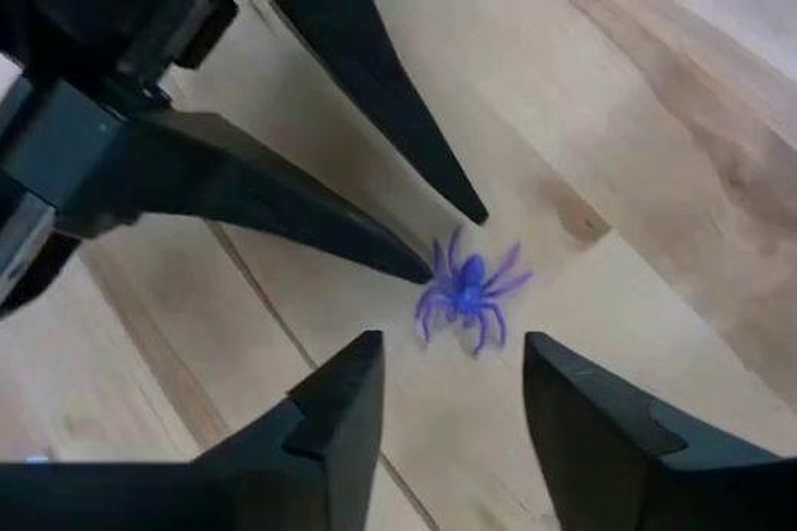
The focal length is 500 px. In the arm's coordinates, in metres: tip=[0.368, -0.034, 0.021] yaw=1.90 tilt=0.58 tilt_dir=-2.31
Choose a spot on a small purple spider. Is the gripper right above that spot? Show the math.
Small purple spider: pixel (465, 294)
Spot straight below the gripper: (481, 356)
Offset right in the image ≈ -0.004 m
Offset up in the image ≈ 0.017 m
Image right, in the arm's axes = (cos(yaw), sin(yaw)) = (cos(1.90), sin(1.90)) = (-0.323, 0.946)
Image up, in the arm's axes = (-sin(yaw), cos(yaw)) = (-0.946, -0.323)
Move = offset right * image right + offset up * image up = -0.004 * (-0.323, 0.946) + 0.017 * (-0.946, -0.323) = (-0.015, -0.009) m
Target = tip + move = (0.368, -0.034) + (-0.015, -0.009) = (0.353, -0.043) m
Length of the move = sqrt((-0.015)^2 + (-0.009)^2) = 0.017 m
Lined up (within 0.02 m)? 0.017 < 0.02, so yes
